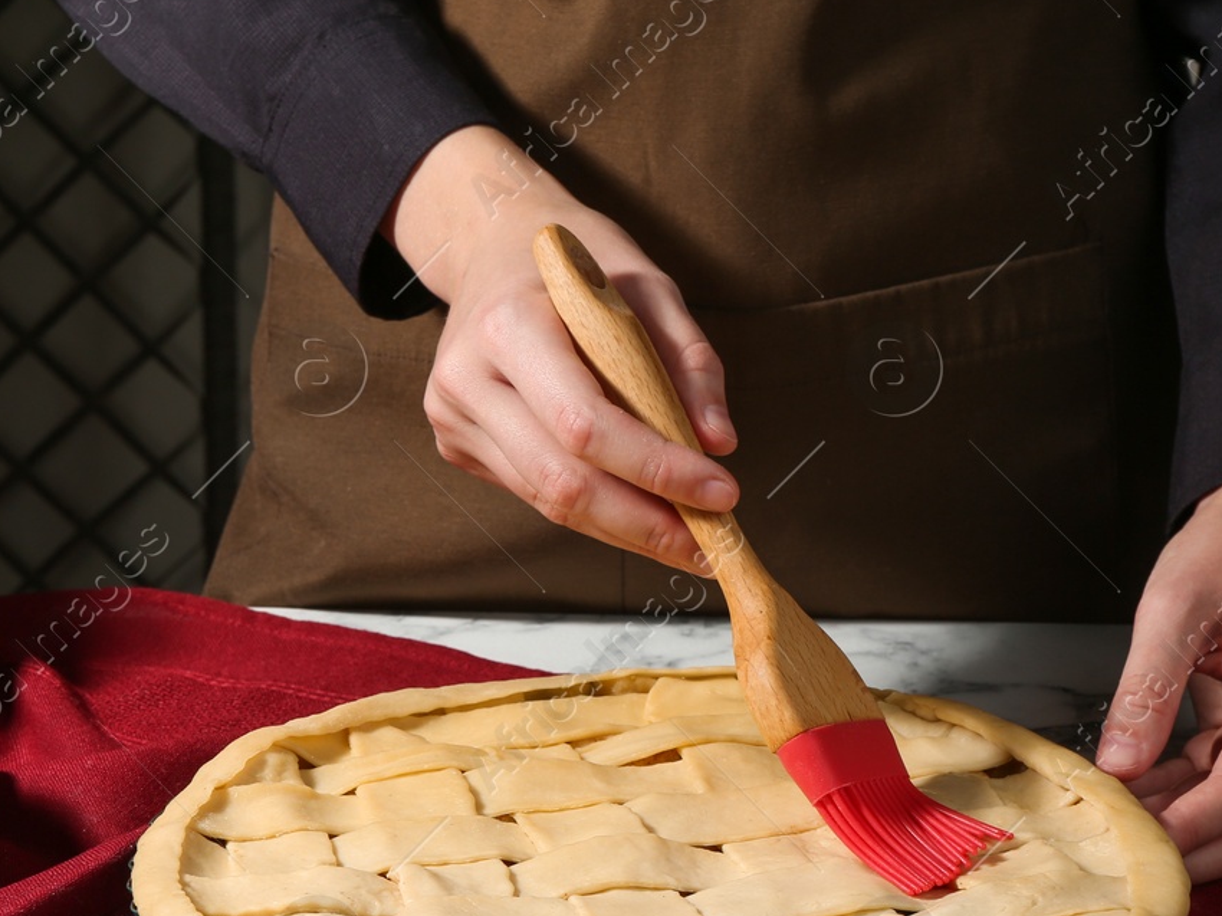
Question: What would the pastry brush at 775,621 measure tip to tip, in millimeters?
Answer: 219mm.

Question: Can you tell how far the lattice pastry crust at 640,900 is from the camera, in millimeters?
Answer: 696mm.

